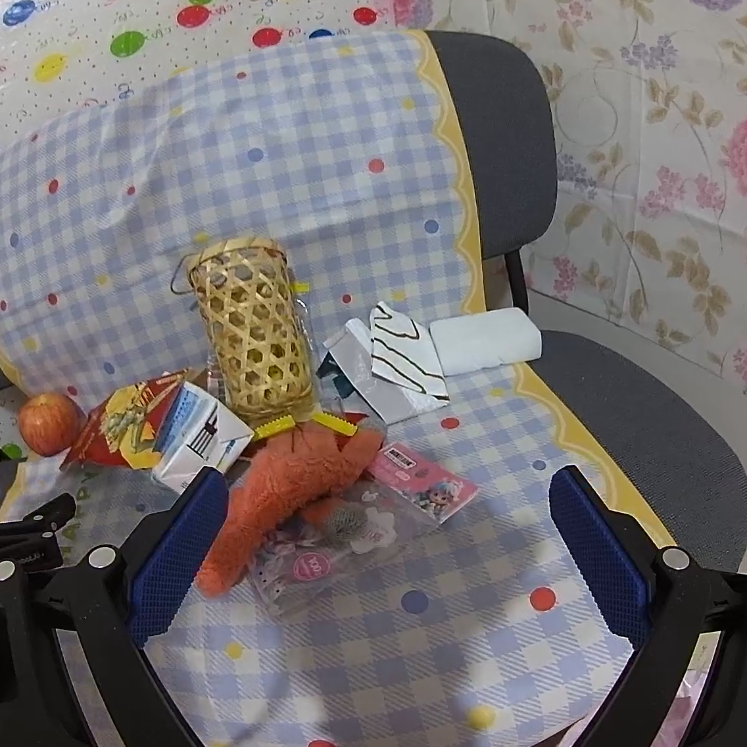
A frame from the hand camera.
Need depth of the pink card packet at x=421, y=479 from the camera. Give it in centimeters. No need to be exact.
26 centimeters
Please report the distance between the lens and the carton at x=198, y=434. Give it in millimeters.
228 millimeters
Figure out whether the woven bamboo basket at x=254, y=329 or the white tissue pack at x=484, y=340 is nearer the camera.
the woven bamboo basket
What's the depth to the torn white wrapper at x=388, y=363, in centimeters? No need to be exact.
35 centimeters
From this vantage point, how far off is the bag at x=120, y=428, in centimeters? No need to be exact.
27 centimeters
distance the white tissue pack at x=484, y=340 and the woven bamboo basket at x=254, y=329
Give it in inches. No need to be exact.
9 inches
